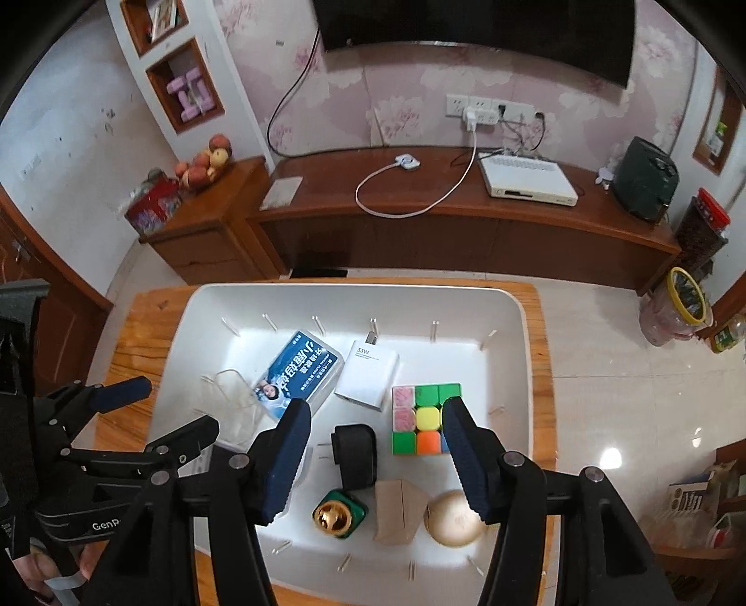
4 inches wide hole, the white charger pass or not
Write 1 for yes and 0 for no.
1
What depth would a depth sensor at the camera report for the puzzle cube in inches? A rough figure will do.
8
